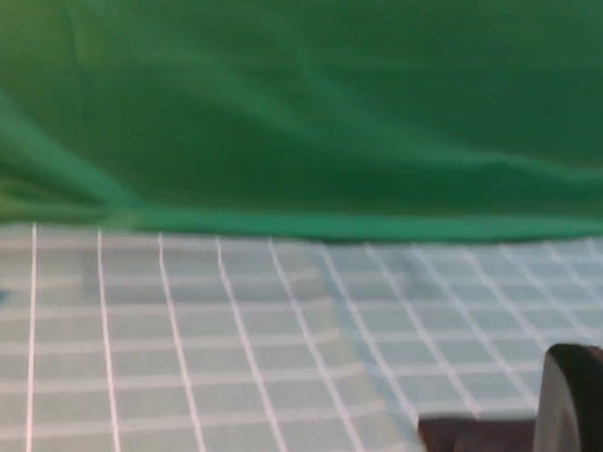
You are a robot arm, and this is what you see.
(1) I need to know: is the surface at x=145, y=278 nearer the camera than the surface at x=277, y=451 is?
A: Yes
B: No
Solution: B
(2) Distance of the surface at x=146, y=67 relative to the surface at x=145, y=278?
A: 16.3 cm
B: 55.5 cm
C: 24.5 cm
D: 36.9 cm
Solution: A
(3) Where along the depth axis is the surface at x=262, y=289, counting from the camera?
A: 65.0 cm
B: 32.9 cm
Solution: A
(4) the depth at the surface at x=227, y=292?
A: 131.7 cm
B: 63.7 cm
Solution: B
(5) At what distance from the camera does the surface at x=359, y=29 appear?
A: 64.8 cm
B: 100.3 cm
Solution: A
